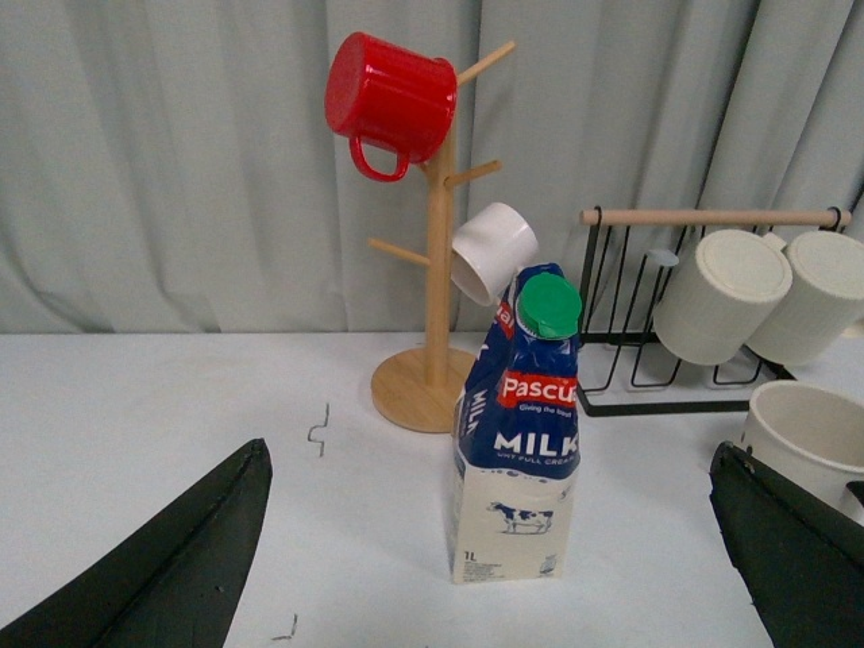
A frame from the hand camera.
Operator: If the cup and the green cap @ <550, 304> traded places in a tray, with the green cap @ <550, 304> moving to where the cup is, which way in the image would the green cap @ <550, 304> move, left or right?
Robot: left
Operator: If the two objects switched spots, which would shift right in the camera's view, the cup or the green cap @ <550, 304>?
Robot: the cup
